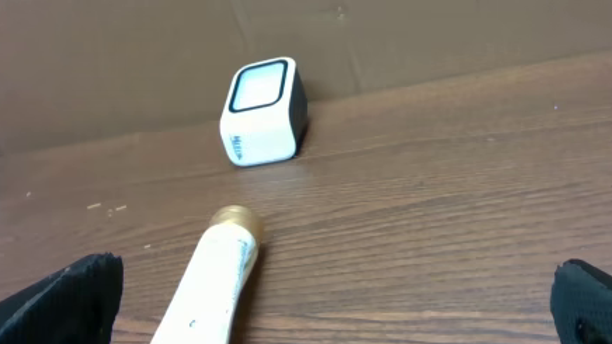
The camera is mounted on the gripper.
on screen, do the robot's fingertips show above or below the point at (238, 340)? above
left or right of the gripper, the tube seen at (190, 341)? left
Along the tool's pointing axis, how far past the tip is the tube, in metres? approximately 0.130 metres
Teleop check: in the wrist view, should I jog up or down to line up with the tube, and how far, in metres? down 0.182 metres
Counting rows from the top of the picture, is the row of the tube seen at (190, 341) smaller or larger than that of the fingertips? larger
